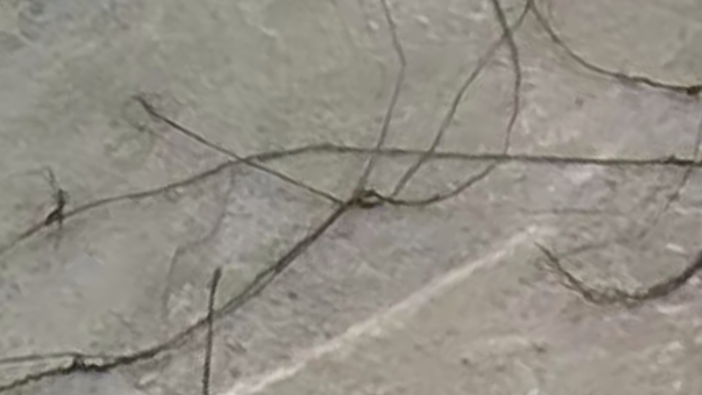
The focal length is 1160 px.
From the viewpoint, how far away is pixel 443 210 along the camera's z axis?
2.443 feet

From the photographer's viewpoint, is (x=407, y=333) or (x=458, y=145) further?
(x=458, y=145)

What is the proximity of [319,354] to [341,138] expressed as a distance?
0.163 meters

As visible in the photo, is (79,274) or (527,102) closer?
(79,274)

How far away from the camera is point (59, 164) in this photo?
0.768 m

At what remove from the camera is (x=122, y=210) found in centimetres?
74.5

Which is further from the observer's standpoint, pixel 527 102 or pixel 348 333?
pixel 527 102

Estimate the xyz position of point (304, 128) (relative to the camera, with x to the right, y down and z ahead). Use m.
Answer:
(-0.032, -0.047, 0.787)

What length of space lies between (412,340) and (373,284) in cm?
4.5

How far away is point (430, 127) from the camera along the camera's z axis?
0.778 meters

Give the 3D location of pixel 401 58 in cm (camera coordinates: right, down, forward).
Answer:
(3.5, -9.8, 81.8)

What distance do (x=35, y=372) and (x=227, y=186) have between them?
0.176 metres

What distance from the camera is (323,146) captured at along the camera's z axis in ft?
2.547

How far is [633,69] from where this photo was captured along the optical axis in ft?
2.669

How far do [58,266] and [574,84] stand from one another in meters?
0.370

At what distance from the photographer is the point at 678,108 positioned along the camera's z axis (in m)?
0.794

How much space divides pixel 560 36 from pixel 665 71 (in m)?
0.076

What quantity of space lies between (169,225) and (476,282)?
0.198 meters

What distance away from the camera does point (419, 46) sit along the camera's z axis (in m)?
0.825

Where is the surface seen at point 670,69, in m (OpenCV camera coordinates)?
(0.222, -0.089, 0.817)

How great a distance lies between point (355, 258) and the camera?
2.377 feet
